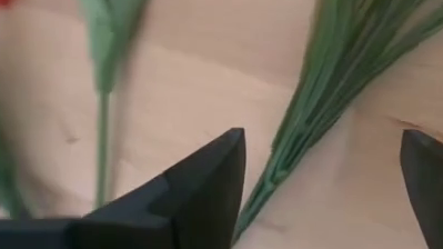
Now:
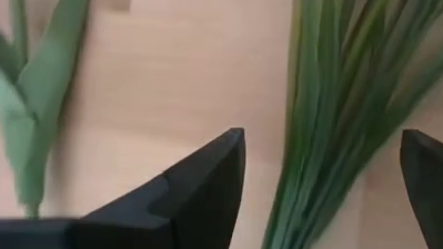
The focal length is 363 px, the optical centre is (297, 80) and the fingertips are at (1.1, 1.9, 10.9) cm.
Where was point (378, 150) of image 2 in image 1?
[369, 88]
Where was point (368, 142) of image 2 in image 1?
[363, 80]
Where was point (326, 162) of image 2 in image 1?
[329, 89]
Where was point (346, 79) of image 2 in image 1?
[354, 31]
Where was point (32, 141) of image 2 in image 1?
[110, 46]
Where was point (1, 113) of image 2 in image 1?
[91, 20]
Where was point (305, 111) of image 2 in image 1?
[319, 51]
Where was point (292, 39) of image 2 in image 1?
out of view
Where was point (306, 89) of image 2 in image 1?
[323, 35]
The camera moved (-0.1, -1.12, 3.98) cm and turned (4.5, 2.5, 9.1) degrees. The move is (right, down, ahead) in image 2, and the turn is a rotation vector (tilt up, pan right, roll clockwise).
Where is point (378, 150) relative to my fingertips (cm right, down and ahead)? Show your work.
Same point in image 1: (369, 88)
Lens distortion: small
With the camera's turn undone = (369, 88) rotated by (-4.5, -2.5, -9.1) degrees = (356, 106)
Parallax in y = 106 - 150 = -44 px
Pixels from centre = 106 - 80 = 26 px
Depth = (focal length × move down - pixels from centre × move ahead) / parallax = (363 × (-1.12) - 26 × 3.98) / (-44) = (-406.56 - 103.48) / (-44) = -510.04 / (-44) = 11.6 cm
Right of the camera = (x - centre x) × depth / focal length = (378 - 297) × 11.6 / 363 = 2.6 cm
Down from the camera = (y - centre y) × depth / focal length = (150 - 80) × 11.6 / 363 = 2.2 cm
From the fingertips = (right, down, depth) - fingertips = (2.6, 2.2, 11.6) - (1.1, 1.9, 10.9) = (1.5, 0.3, 0.7) cm
Between the fingers? maybe
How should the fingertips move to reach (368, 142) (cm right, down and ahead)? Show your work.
Same point in image 1: (363, 80)
Lens distortion: small
With the camera's turn undone = (363, 80) rotated by (-4.5, -2.5, -9.1) degrees = (348, 99)
Parallax in y = 99 - 142 = -43 px
Pixels from centre = 99 - 80 = 19 px
Depth = (focal length × move down - pixels from centre × move ahead) / parallax = (363 × (-1.12) - 19 × 3.98) / (-43) = (-406.56 - 75.62) / (-43) = -482.18 / (-43) = 11.2 cm
Right of the camera = (x - centre x) × depth / focal length = (368 - 297) × 11.2 / 363 = 2.2 cm
Down from the camera = (y - centre y) × depth / focal length = (142 - 80) × 11.2 / 363 = 1.9 cm
From the fingertips = (right, down, depth) - fingertips = (2.2, 1.9, 11.2) - (1.1, 1.9, 10.9) = (1.1, 0.0, 0.3) cm
Between the fingers? yes
